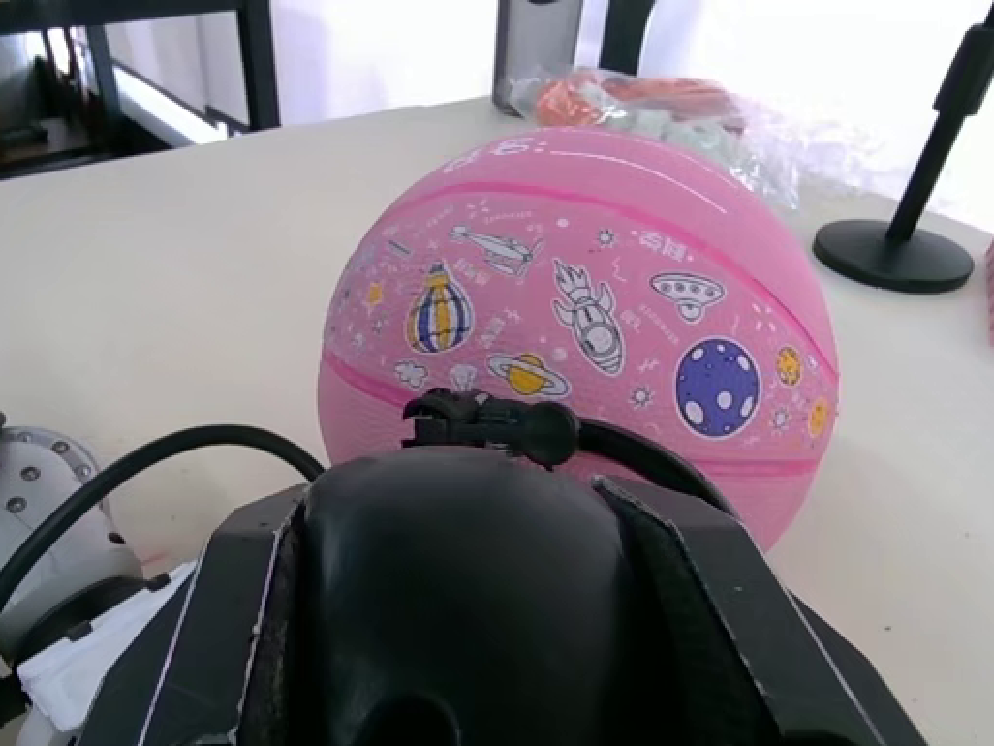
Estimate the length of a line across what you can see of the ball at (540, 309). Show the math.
Physical size ~ 15.9 cm
Edge pixels: (346, 271), (838, 369)
Size in pixels = sqrt((838 - 346)**2 + (369 - 271)**2) = 502 px
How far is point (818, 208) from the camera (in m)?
0.604
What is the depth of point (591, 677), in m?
0.065
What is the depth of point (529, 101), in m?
0.729
